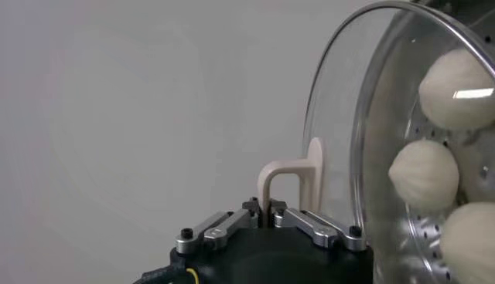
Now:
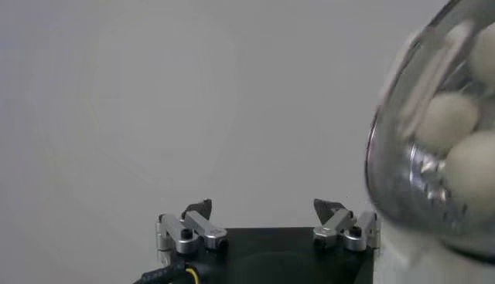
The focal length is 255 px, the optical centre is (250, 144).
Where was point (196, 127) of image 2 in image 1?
[179, 217]
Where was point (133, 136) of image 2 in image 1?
[119, 246]
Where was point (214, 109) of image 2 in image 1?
[192, 194]
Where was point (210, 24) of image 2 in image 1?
[160, 111]
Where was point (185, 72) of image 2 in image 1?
[150, 166]
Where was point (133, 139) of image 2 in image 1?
[120, 249]
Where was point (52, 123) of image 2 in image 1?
[34, 259]
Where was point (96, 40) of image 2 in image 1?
[54, 163]
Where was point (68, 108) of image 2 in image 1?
[46, 239]
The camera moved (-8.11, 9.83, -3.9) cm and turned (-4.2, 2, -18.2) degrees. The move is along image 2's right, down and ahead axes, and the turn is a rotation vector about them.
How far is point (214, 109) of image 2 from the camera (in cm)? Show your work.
Same point in image 1: (192, 194)
Lens distortion: small
Without the rotation = (192, 194) rotated by (4.2, -2, 18.2) degrees = (173, 154)
Parallax in y = 154 − 109 = 45 px
Pixels from centre = 154 − 144 = 10 px
Depth = (focal length × move down − pixels from centre × move ahead) / parallax = (255 × 9.83 − 10 × (-3.9)) / 45 = (2506.65 − (-39)) / 45 = 2545.65 / 45 = 56.6 cm
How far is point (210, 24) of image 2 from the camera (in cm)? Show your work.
Same point in image 1: (160, 111)
Lens distortion: small
Without the rotation = (160, 111) rotated by (4.2, -2, 18.2) degrees = (167, 63)
Parallax in x = 167 − 210 = -43 px
Pixels from centre = 167 − 250 = -83 px
Depth = (focal length × move right − pixels from centre × move ahead) / parallax = (255 × (-8.11) − (-83) × (-3.9)) / (-43) = (-2068.05 − 323.7) / (-43) = -2391.75 / (-43) = 55.6 cm
